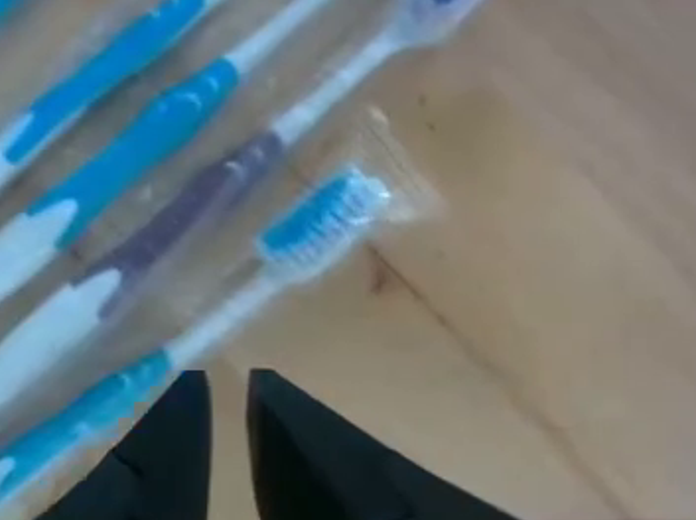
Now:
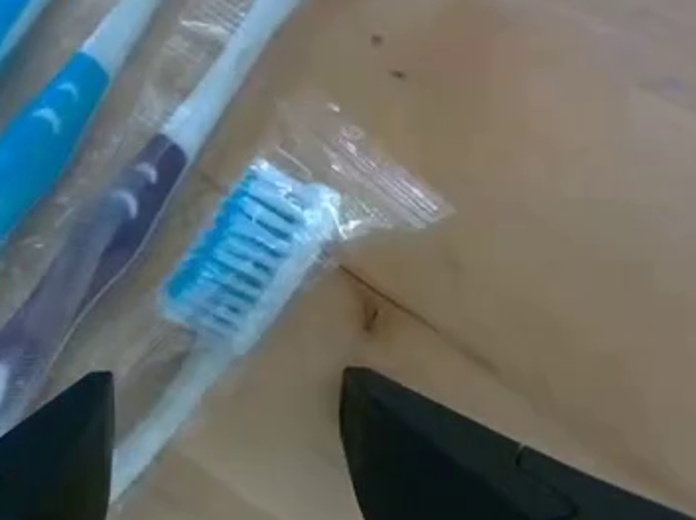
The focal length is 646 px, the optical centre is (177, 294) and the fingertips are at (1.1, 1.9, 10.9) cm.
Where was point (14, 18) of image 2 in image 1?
[184, 23]
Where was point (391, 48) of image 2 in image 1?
[430, 108]
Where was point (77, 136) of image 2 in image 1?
[209, 117]
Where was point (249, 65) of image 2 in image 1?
[342, 97]
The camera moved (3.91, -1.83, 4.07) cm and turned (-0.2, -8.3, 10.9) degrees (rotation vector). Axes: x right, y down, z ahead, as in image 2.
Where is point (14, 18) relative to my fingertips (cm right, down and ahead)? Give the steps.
Match in image 1: (184, 23)
Lens distortion: small
With the camera's turn undone = (184, 23) rotated by (0.2, 8.3, -10.9) degrees = (226, 13)
Parallax in x = 226 - 14 = 212 px
Pixels from centre = 226 - 177 = 49 px
Depth = (focal length * move right - pixels from centre * move ahead) / parallax = (646 * 3.91 - 49 * 4.07) / 212 = (2525.86 - 199.43) / 212 = 2326.43 / 212 = 11.0 cm
Right of the camera = (x - centre x) * depth / focal length = (14 - 177) * 11.0 / 646 = -2.8 cm
Down from the camera = (y - centre y) * depth / focal length = (18 - 294) * 11.0 / 646 = -4.7 cm
From the fingertips = (right, down, depth) - fingertips = (-2.8, -4.7, 11.0) - (1.1, 1.9, 10.9) = (-3.9, -6.6, 0.1) cm
Between the fingers? no
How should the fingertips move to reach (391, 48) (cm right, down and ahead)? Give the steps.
Match in image 1: (430, 108)
Lens distortion: small
With the camera's turn undone = (430, 108) rotated by (0.2, 8.3, -10.9) degrees = (501, 36)
Parallax in x = 501 - 391 = 110 px
Pixels from centre = 501 - 177 = 324 px
Depth = (focal length * move right - pixels from centre * move ahead) / parallax = (646 * 3.91 - 324 * 4.07) / 110 = (2525.86 - 1318.68) / 110 = 1207.18 / 110 = 11.0 cm
Right of the camera = (x - centre x) * depth / focal length = (391 - 177) * 11.0 / 646 = 3.6 cm
Down from the camera = (y - centre y) * depth / focal length = (48 - 294) * 11.0 / 646 = -4.2 cm
From the fingertips = (right, down, depth) - fingertips = (3.6, -4.2, 11.0) - (1.1, 1.9, 10.9) = (2.5, -6.1, 0.1) cm
Between the fingers? no
